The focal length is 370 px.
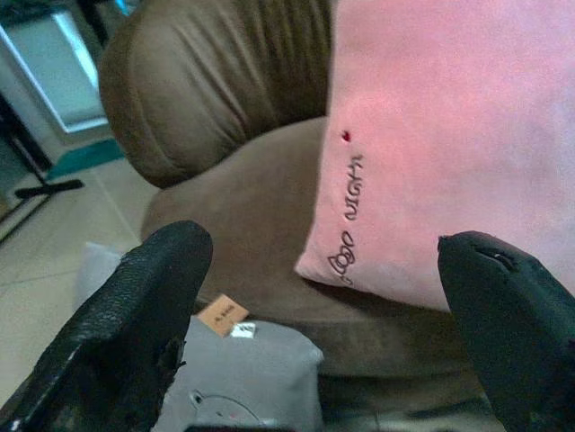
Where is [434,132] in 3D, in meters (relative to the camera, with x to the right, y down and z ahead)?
(0.106, -0.062, 0.272)

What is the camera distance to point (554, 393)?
62 millimetres

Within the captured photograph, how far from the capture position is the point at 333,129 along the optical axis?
0.332m

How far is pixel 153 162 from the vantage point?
25.92 inches

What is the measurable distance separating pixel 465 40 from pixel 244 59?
55.7 cm

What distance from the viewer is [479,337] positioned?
0.274 ft

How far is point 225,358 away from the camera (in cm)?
38.3

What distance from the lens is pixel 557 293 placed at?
0.220ft

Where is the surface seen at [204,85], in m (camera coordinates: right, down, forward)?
(-0.170, -0.251, 0.696)

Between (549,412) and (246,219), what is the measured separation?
1.525ft

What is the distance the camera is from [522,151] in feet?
0.800

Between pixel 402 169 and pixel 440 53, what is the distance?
3.51 inches

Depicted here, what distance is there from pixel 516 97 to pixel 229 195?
16.35 inches

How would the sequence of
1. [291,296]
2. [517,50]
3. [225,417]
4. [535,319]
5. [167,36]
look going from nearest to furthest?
[535,319] < [517,50] < [225,417] < [291,296] < [167,36]

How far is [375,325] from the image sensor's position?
1.336ft

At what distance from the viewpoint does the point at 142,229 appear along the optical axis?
634mm

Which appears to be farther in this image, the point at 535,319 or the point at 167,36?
the point at 167,36

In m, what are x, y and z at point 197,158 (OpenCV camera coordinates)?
(-0.183, -0.109, 0.695)

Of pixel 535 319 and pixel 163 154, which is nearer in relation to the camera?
pixel 535 319

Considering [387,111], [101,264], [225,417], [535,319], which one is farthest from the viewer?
[101,264]

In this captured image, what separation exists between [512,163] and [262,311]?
29.8cm

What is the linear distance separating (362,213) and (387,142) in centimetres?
6.4

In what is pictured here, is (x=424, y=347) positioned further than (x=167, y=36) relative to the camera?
No
